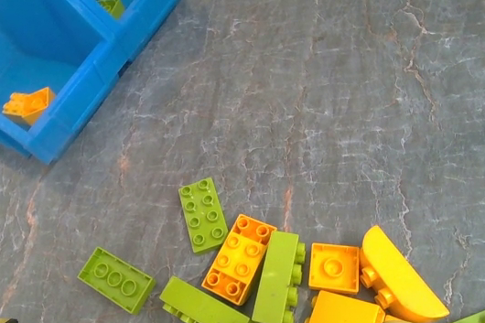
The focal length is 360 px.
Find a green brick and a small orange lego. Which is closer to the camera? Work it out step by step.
Green brick: at (107, 274), depth ≈ 30.2 cm
Small orange lego: at (335, 263), depth ≈ 25.2 cm
Depths: 25.2 < 30.2
Closer to the camera: small orange lego
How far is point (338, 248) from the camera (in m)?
0.253
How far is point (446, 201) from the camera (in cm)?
25.7
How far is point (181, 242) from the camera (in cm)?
30.7
